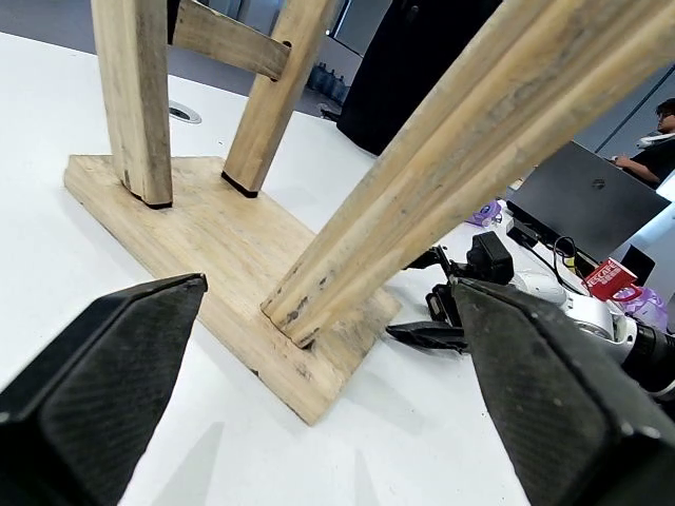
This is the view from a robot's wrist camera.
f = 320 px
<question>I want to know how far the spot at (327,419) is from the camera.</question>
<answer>19.5 cm</answer>
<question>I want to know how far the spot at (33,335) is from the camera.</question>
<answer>14.8 cm</answer>
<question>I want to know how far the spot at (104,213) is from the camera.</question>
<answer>21.1 cm</answer>
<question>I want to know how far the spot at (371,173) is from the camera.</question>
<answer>14.5 cm</answer>
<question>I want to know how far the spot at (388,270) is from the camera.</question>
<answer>15.4 cm</answer>
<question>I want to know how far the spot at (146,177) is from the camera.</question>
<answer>20.7 cm</answer>
